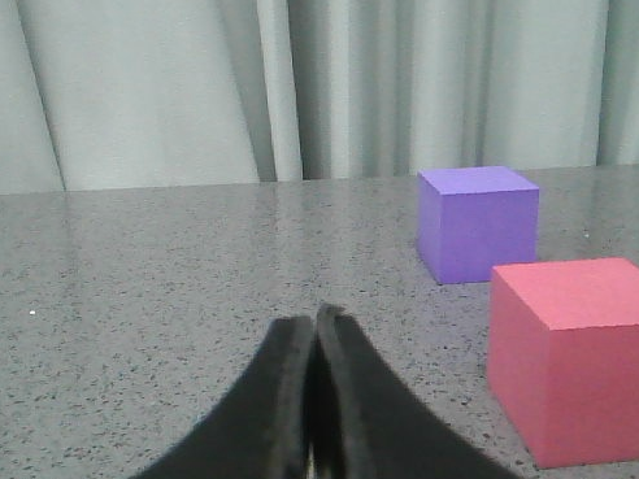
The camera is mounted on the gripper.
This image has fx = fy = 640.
What's the camera's distance to point (x=13, y=86)? (in centimeters)
approx. 60.5 cm
Distance of point (x=555, y=453) from the lens? (in centimeters)
approx. 24.6 cm
How far away does point (x=595, y=173) sit from the point where this was shot? (in centimeters)
approx. 63.9 cm
Please report the distance between the lens and point (x=627, y=112). (in centimeters)
approx. 66.0 cm
Point (x=396, y=149) nearer to the lens than point (x=83, y=383)? (yes/no)
no
Depth reading at point (x=540, y=17)? (in centimeters)
approx. 62.0 cm
